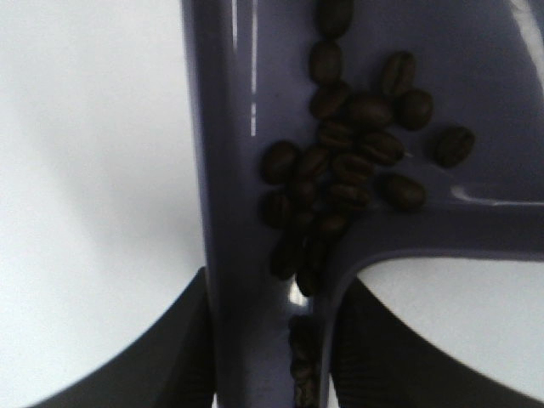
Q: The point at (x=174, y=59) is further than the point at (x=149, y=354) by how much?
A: 5.6 cm.
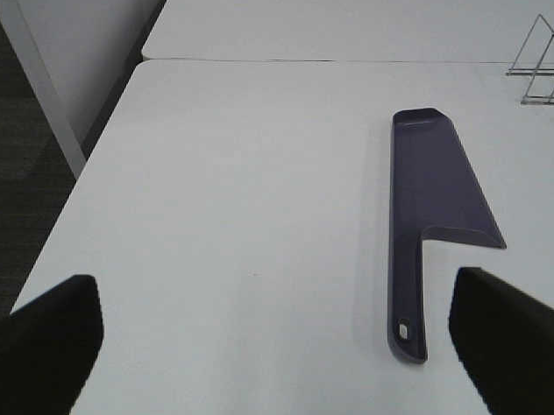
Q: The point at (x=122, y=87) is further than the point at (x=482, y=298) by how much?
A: 63.2 cm.
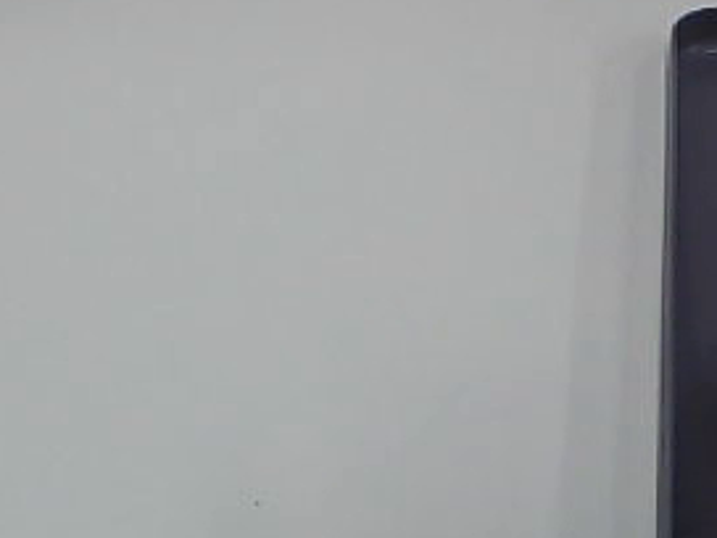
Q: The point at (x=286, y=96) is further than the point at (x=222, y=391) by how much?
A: 9.9 cm.
